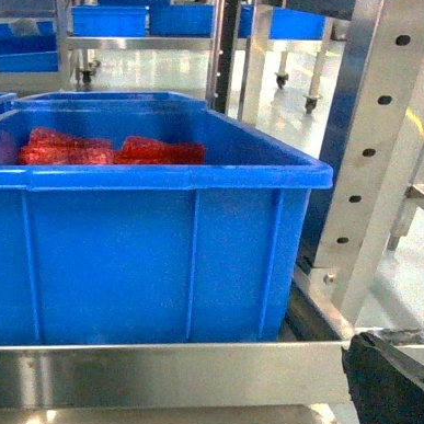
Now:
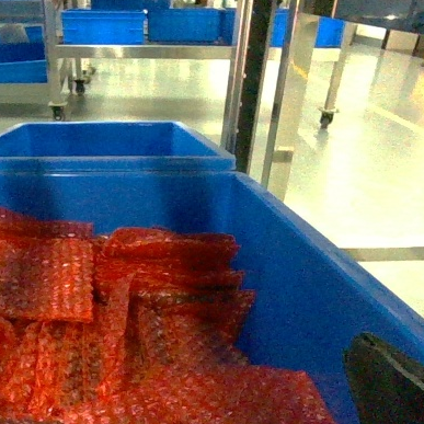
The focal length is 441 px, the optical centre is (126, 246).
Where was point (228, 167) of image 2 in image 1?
[202, 106]
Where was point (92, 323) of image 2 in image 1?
hidden
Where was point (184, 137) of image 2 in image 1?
[176, 99]
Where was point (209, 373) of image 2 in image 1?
hidden
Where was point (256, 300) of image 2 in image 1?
hidden
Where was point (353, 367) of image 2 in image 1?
on the gripper
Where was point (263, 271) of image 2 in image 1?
[218, 158]
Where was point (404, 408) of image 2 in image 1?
on the gripper
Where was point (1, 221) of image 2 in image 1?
[52, 138]
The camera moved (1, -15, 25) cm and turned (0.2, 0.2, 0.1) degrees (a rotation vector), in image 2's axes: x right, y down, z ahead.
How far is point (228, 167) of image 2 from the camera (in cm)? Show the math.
Same point in image 1: (202, 106)
Lens distortion: small
Without the rotation = (202, 106) rotated by (-0.2, -0.2, -0.1) degrees = (200, 108)
Shift in y = 108 − 167 = -59 px
Pixels from centre = 108 − 246 = -138 px
Depth = (focal length × move down − pixels from centre × move ahead) ÷ shift = (441 × (-15) − (-138) × 25) ÷ (-59) = (-6615 − (-3450)) ÷ (-59) = -3165 ÷ (-59) = 53.6 cm
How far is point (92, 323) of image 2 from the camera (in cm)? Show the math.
Same point in image 1: hidden, so can't triangulate
Depth ≈ 37.4 cm
